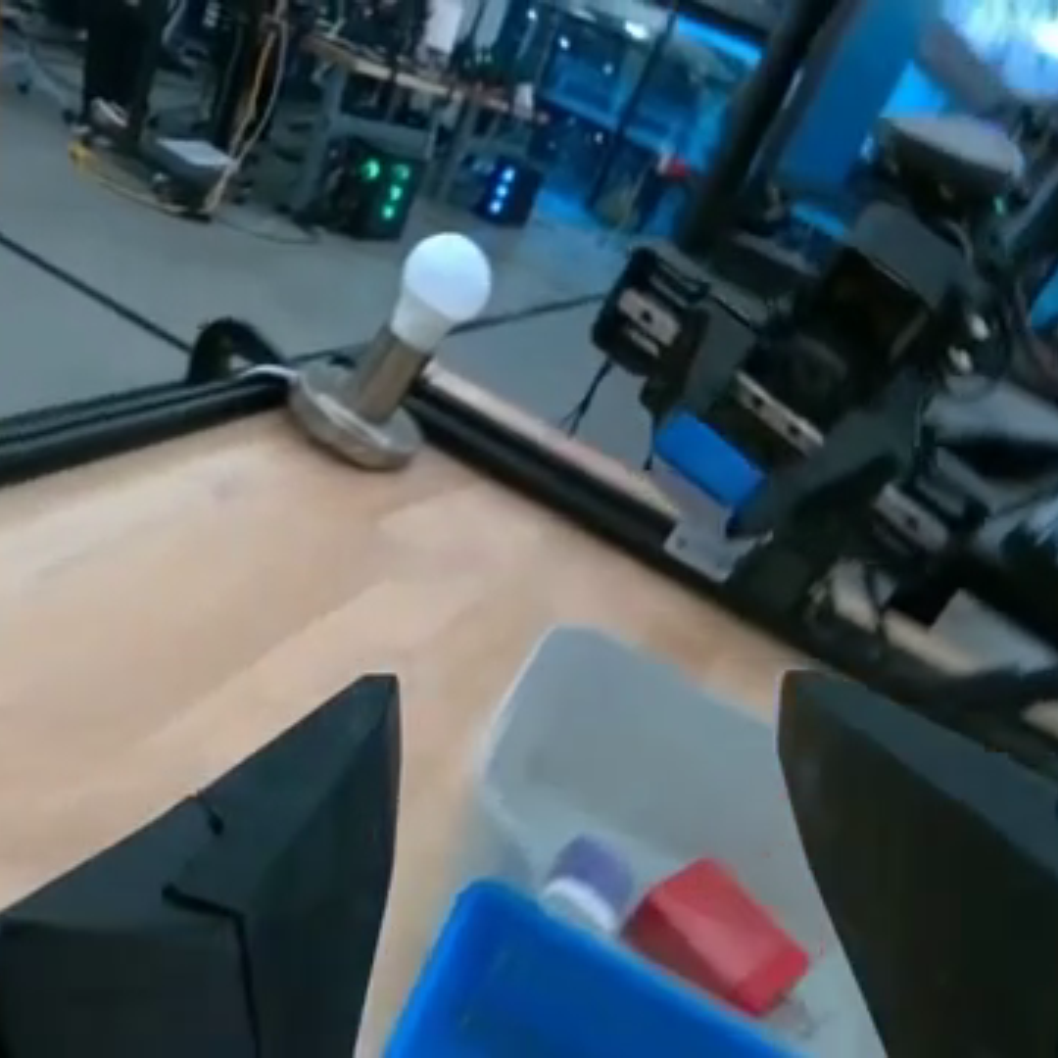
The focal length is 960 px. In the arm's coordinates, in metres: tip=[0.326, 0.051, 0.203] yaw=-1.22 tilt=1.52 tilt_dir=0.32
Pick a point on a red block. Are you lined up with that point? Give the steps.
Red block: pixel (703, 927)
Where the gripper would land if it went straight down: below the image
Gap right in the image ~ 0.147 m
Gap up in the image ~ 0.174 m
Image right, in the arm's axes = (cos(yaw), sin(yaw)) = (cos(-1.22), sin(-1.22)) = (0.344, -0.939)
Image up, in the arm's axes = (-sin(yaw), cos(yaw)) = (0.939, 0.344)
Move = gap right * image right + gap up * image up = 0.147 * (0.344, -0.939) + 0.174 * (0.939, 0.344) = (0.214, -0.078) m
Goal = tip + move = (0.326, 0.051) + (0.214, -0.078) = (0.540, -0.027) m
Distance to move = sqrt(0.214**2 + (-0.078)**2) = 0.228 m
Lined up (within 0.02 m)? 0.228 >= 0.02, so no
